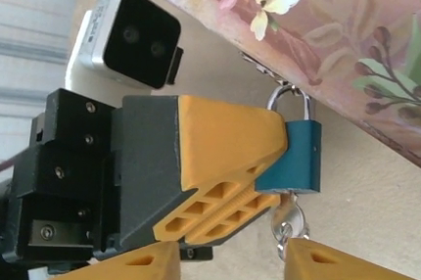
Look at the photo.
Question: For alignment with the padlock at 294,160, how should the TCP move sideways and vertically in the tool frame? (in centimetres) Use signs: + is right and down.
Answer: 2.1, 0.0

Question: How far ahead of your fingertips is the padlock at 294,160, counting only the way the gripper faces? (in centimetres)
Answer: 4.4

